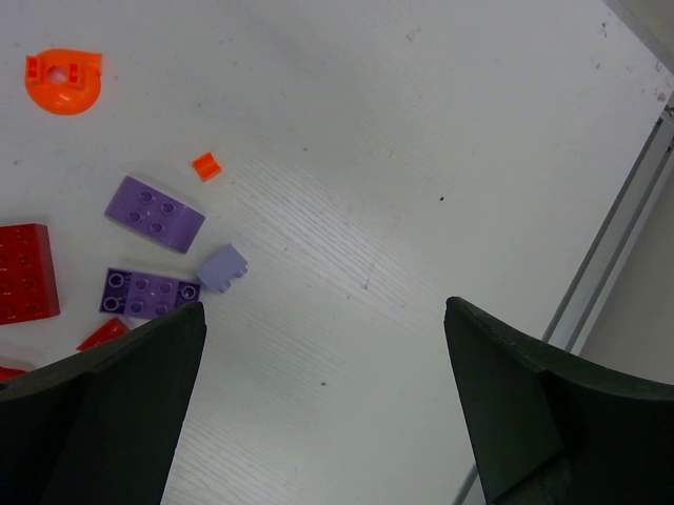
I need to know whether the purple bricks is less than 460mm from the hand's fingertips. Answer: yep
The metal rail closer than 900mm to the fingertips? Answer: yep
